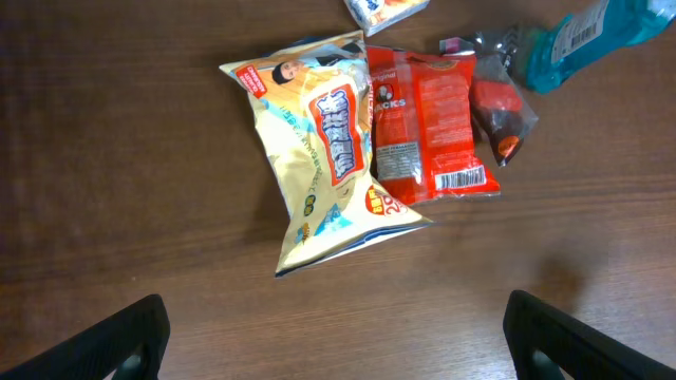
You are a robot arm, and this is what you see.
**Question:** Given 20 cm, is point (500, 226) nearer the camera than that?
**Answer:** No

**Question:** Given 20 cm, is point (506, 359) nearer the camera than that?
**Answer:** No

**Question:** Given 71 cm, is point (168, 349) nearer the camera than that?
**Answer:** Yes

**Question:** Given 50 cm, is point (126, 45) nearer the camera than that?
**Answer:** Yes

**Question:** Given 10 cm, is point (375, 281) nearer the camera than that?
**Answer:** No

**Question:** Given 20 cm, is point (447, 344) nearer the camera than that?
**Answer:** No

